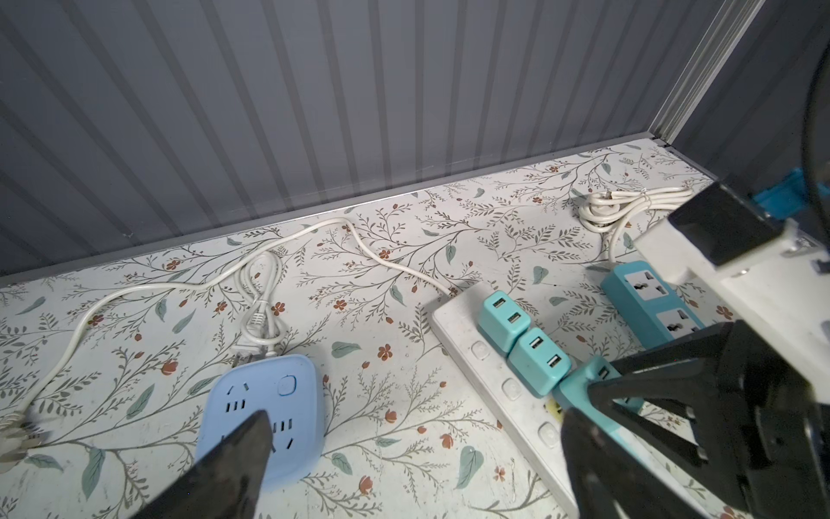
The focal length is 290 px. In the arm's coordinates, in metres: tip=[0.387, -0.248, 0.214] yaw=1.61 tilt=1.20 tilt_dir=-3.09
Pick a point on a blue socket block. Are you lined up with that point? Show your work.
Blue socket block: at (537, 359)
Going straight down, the gripper lands at: (417, 498)
Error right in the image: about 0.098 m
Error up in the image: about 0.075 m
Image right, in the arm's axes = (cos(yaw), sin(yaw)) = (cos(1.61), sin(1.61)) = (-0.039, 0.999)
Image up, in the arm's axes = (-sin(yaw), cos(yaw)) = (-0.999, -0.039)
Move = error right * image right + error up * image up = 0.098 * (-0.039, 0.999) + 0.075 * (-0.999, -0.039) = (-0.079, 0.095) m
Target = tip + move = (0.387, -0.248) + (-0.079, 0.095) = (0.308, -0.153) m
Length of the move = sqrt((-0.079)^2 + 0.095^2) = 0.124 m
Lined up (within 0.02 m)? 0.124 >= 0.02, so no
